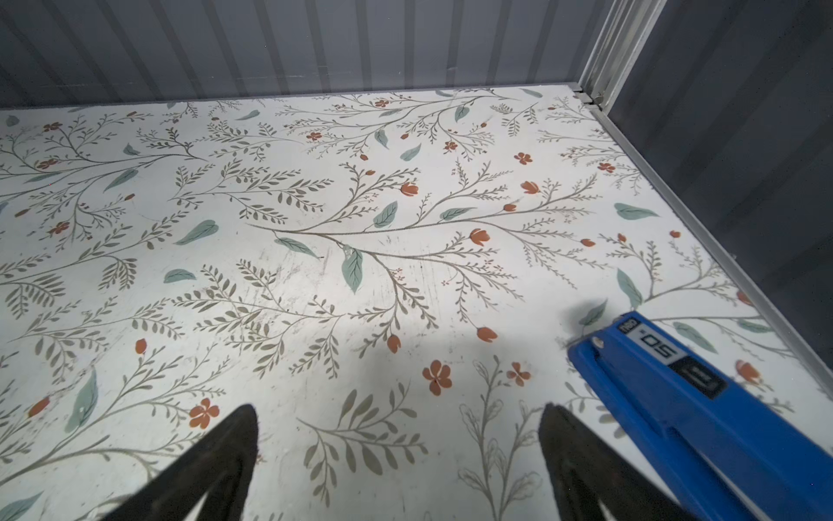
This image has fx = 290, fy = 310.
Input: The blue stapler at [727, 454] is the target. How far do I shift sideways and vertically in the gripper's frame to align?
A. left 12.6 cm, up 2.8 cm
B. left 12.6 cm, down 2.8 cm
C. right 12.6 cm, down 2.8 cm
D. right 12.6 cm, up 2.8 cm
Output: C.
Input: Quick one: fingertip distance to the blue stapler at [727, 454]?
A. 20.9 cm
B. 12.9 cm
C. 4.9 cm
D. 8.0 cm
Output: B.
